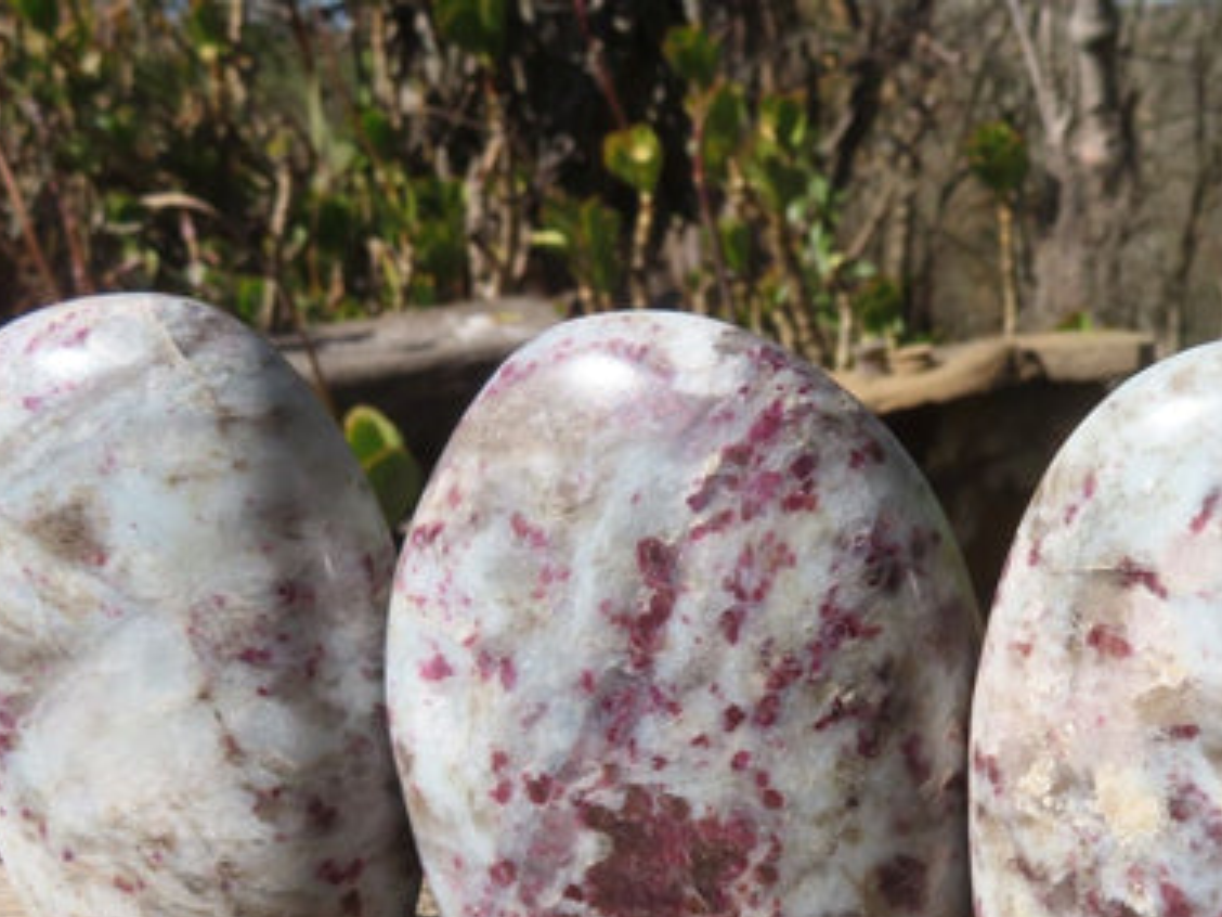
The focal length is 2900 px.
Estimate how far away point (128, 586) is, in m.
0.447
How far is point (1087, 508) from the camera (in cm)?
40.3
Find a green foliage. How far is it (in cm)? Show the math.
Pixel: (385, 463)
Edge pixels: (359, 408), (407, 518)
Apparent span = sqrt((407 - 359)^2 + (518 - 408)^2) = 120 px
True span: about 2.5 cm
Depth = focal length * true span / apparent span = 2900 * 2.5 / 120 = 60.4 cm
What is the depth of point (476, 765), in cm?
43.2
